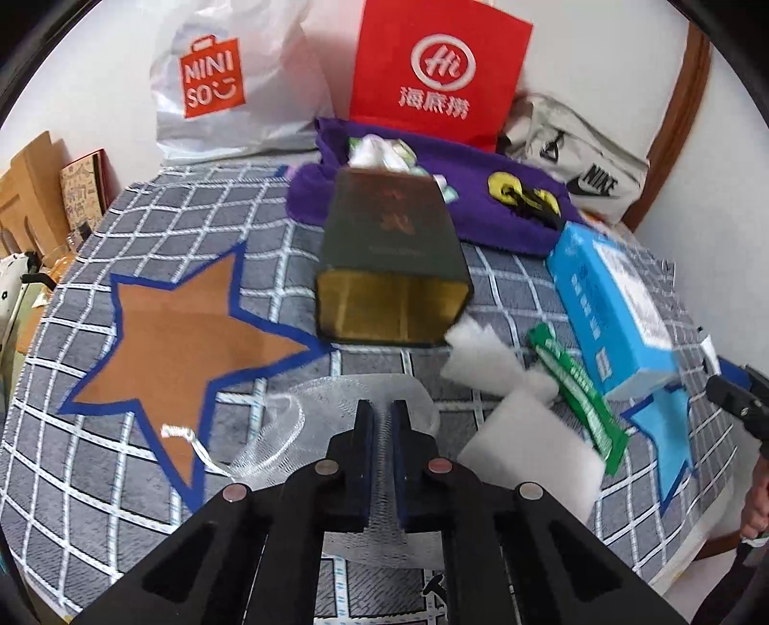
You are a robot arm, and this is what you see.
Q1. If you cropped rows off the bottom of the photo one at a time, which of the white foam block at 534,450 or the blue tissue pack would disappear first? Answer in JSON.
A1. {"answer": "the white foam block"}

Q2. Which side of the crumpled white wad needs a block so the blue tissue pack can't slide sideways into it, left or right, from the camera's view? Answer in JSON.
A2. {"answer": "right"}

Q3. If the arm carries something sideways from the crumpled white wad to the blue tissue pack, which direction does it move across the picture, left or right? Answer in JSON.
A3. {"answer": "right"}

